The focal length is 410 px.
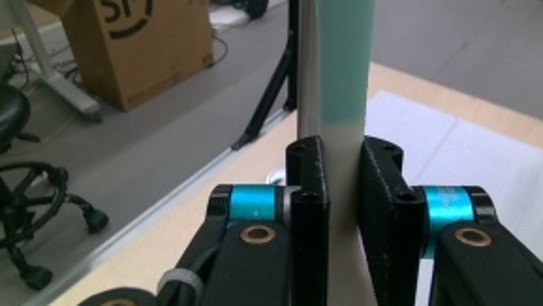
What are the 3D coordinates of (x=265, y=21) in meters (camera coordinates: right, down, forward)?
(-0.030, -0.788, 2.449)

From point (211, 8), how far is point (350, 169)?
2563 mm

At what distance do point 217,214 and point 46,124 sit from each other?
1.846m

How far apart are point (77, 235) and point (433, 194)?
137.1 centimetres

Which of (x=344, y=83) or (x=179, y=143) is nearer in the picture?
(x=344, y=83)

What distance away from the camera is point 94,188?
142.4cm

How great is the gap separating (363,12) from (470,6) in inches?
120.55

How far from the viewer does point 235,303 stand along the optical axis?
53 millimetres

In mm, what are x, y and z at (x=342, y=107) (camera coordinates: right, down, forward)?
(16, -10, 89)

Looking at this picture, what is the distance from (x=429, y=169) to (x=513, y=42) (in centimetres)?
223.0

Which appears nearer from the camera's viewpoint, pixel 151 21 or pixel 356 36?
pixel 356 36

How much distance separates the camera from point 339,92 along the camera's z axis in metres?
0.087

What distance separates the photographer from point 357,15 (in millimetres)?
82

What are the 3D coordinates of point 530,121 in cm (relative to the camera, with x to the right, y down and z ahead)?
(40.3, -5.0, 60.4)

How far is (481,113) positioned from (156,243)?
20.19 inches

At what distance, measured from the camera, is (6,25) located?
1646mm

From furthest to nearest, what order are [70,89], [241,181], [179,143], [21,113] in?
[70,89]
[179,143]
[21,113]
[241,181]

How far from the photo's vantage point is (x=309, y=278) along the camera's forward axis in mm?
77

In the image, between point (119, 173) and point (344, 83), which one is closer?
point (344, 83)

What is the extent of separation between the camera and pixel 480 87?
1.912 m

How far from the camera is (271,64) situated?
2068mm

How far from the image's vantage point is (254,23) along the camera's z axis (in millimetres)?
2432

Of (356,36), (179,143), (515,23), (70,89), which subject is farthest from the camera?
(515,23)
